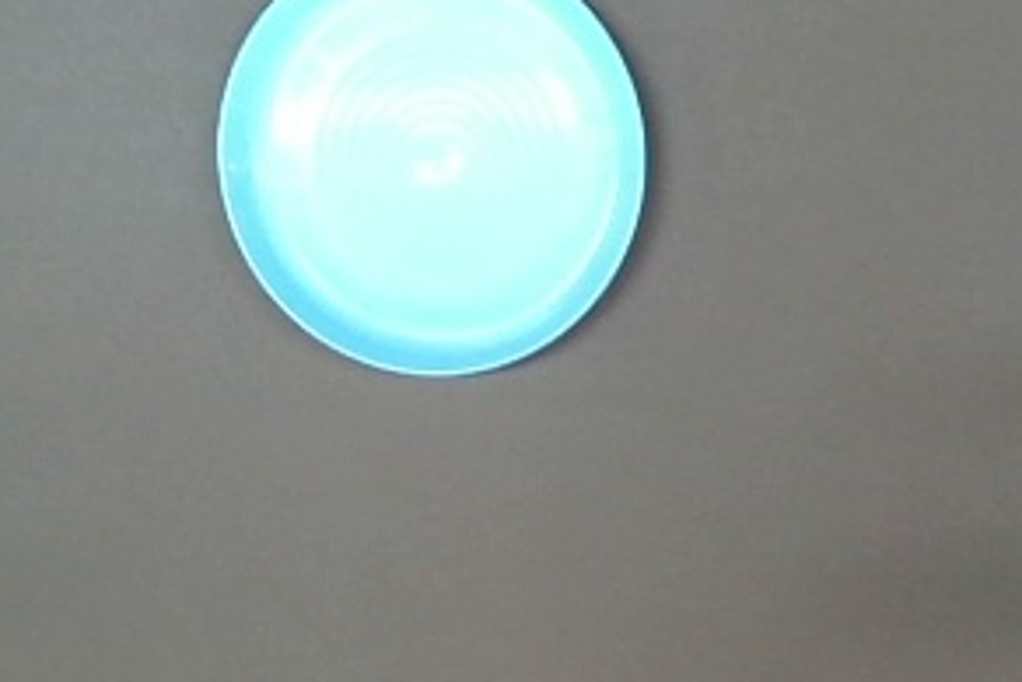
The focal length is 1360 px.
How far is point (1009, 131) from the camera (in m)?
0.580
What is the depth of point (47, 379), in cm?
62.1
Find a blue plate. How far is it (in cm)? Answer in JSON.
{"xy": [439, 155], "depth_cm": 58.7}
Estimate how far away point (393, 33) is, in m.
0.576
